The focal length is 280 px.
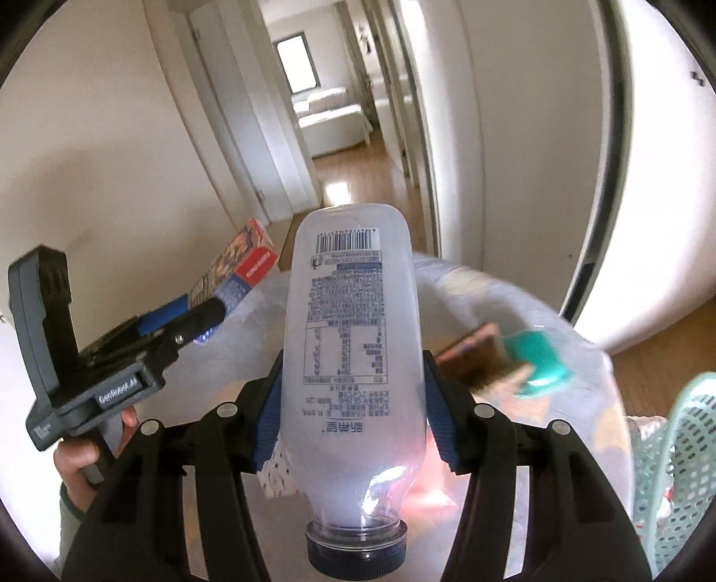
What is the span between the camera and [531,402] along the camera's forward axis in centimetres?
17.2

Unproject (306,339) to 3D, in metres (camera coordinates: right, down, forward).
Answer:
(-0.019, 0.019, 0.102)

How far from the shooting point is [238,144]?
1.79m

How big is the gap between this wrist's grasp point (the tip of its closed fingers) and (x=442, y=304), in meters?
0.16

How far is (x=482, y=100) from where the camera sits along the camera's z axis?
0.63m

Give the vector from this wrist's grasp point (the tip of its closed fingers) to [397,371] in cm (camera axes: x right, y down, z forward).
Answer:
(1.3, -0.8, -3.5)

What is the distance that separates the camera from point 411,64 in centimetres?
61.3

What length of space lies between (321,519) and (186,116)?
1145mm

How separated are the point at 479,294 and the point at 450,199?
78.5 cm

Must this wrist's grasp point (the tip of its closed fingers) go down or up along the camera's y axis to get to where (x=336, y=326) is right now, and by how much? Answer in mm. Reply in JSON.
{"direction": "up", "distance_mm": 23}

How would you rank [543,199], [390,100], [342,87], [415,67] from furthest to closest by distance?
[342,87] → [390,100] → [415,67] → [543,199]

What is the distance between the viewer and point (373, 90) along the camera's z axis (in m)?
2.27

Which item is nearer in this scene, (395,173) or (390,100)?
(390,100)

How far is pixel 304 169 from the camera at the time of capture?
2.05 metres

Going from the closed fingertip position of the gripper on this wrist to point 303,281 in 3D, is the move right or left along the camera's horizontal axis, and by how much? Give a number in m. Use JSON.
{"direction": "left", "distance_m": 0.024}

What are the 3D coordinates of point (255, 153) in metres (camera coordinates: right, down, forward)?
(-0.802, -1.072, 1.868)

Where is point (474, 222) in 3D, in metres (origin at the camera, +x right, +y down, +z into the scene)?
(0.459, -0.268, 0.999)

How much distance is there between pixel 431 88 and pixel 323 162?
2794 mm

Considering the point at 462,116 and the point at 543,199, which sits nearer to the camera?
the point at 543,199

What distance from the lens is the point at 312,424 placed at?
0.09m

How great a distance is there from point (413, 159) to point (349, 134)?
1.64m

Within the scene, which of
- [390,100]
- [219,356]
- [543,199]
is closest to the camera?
[219,356]

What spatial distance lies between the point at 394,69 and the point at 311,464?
2.06 meters

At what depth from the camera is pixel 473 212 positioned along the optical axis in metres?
0.97

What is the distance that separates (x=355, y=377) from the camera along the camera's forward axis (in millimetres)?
93

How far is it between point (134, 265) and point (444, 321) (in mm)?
692

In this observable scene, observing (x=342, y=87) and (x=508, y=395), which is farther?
(x=342, y=87)
